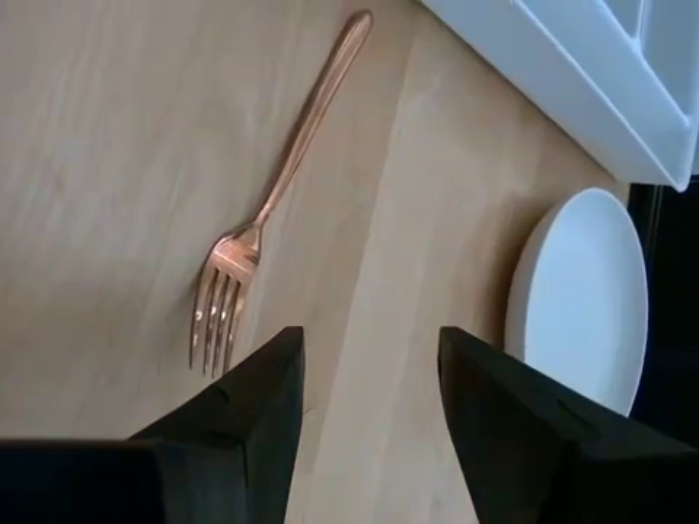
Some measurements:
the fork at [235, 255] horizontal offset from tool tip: left: 4.7 cm
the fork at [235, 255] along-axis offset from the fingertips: 7.8 cm
